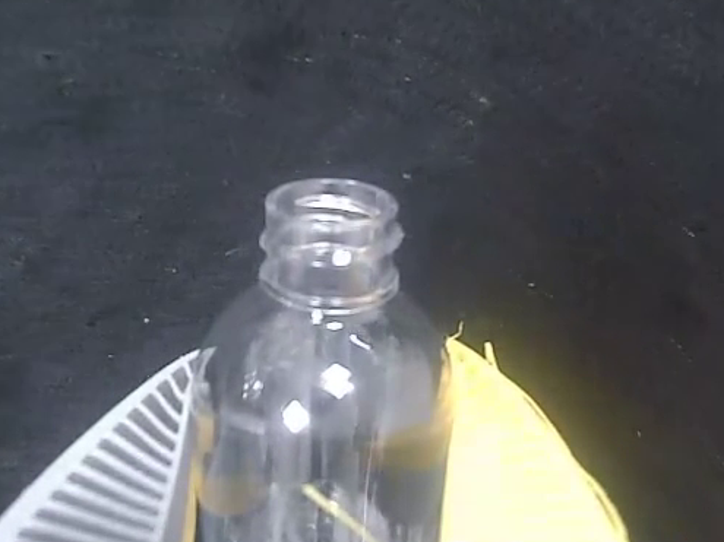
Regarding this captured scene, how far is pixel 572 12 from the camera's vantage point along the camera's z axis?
0.169 m

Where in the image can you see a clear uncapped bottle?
(329, 371)

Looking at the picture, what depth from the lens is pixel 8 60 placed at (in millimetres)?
145

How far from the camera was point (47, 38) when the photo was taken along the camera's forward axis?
147 millimetres

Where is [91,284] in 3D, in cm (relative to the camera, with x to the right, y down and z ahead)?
(-6.3, 0.3, 15.1)

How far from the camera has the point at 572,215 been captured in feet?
0.566

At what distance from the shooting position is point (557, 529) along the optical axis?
8.6 centimetres

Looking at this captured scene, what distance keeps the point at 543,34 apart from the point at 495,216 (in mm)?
46

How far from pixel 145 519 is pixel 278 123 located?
9.9 cm

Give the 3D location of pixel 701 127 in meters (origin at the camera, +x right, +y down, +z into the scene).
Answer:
(0.087, -0.037, 0.178)

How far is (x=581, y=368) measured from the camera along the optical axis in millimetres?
175

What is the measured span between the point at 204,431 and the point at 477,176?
0.095 metres

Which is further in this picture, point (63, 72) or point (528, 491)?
point (63, 72)

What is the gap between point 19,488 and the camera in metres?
0.150

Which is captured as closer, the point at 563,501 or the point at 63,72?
the point at 563,501

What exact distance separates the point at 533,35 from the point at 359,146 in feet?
0.168

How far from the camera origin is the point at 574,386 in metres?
0.175
